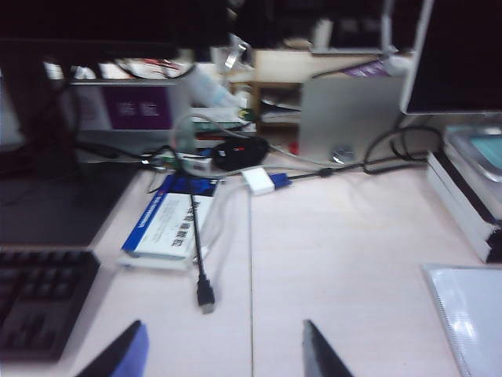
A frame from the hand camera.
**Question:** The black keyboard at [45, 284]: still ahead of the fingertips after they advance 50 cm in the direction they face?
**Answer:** no

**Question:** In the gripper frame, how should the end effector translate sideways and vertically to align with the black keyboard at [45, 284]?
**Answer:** left by 23.6 cm, down by 21.5 cm

